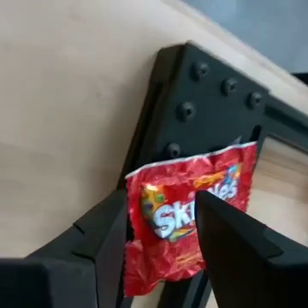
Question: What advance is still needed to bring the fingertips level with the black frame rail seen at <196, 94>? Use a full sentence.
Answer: To be level with the black frame rail seen at <196, 94>, the gripper must still advance 39 mm.

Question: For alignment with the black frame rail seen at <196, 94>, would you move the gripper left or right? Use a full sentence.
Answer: Horizontally, the black frame rail seen at <196, 94> is offset from the gripper to the right.

